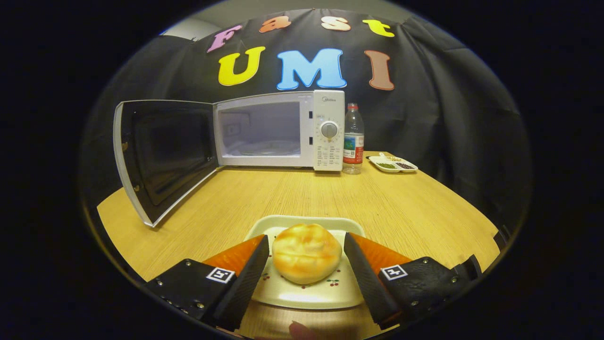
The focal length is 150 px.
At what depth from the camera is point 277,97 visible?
353 mm

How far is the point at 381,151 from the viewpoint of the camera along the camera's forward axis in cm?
70.9

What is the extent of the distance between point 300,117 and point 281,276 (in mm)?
384

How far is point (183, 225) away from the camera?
19.0 cm

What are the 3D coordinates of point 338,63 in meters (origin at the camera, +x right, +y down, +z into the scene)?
(0.162, -0.643, 0.554)

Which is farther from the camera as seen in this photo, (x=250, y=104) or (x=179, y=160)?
(x=250, y=104)

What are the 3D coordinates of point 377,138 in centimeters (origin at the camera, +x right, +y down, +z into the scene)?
(35.9, -21.6, 70.1)

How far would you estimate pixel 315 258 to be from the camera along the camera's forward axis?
0.384ft

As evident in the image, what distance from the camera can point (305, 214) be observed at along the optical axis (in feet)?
0.83

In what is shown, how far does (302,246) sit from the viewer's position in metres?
0.13

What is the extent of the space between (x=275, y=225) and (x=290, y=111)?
33.0 cm

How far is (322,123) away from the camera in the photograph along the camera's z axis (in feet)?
1.16

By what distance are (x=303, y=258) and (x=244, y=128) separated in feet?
1.44

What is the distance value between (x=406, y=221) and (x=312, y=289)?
0.20m

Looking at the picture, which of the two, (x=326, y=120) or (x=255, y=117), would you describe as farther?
(x=255, y=117)

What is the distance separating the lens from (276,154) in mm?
461

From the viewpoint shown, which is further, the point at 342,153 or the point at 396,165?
the point at 396,165

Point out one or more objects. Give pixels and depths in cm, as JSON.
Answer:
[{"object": "light wooden desk", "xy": [292, 198], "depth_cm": 31.1}, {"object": "white boxy microwave", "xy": [280, 131], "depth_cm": 42.6}, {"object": "small white split dish", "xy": [393, 164], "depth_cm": 47.3}, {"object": "round golden-brown bun", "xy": [306, 252], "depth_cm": 12.2}]
